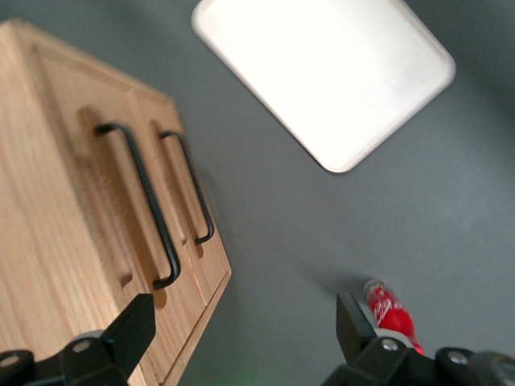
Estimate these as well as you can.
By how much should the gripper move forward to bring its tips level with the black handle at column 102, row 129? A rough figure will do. About 15 centimetres
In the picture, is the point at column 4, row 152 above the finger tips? Yes
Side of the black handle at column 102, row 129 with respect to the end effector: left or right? Left
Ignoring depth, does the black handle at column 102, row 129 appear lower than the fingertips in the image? No
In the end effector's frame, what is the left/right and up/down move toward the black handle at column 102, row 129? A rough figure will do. Left: 14 centimetres, up: 10 centimetres
